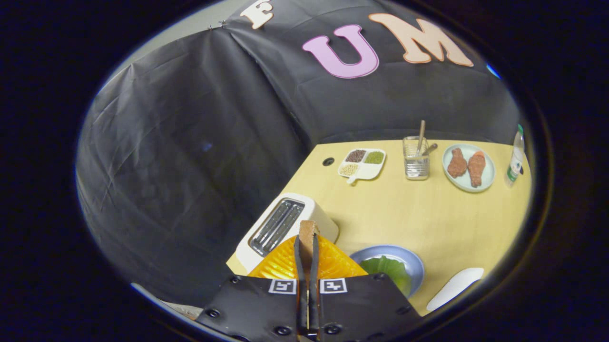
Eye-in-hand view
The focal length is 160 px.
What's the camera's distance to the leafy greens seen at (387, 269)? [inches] 9 in
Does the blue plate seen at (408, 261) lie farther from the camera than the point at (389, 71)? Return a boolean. False
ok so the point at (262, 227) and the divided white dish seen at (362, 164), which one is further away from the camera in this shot The divided white dish seen at (362, 164)
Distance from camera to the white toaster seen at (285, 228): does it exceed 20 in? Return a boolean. False
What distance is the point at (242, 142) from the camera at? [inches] 29 in
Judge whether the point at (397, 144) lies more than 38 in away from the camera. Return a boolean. False
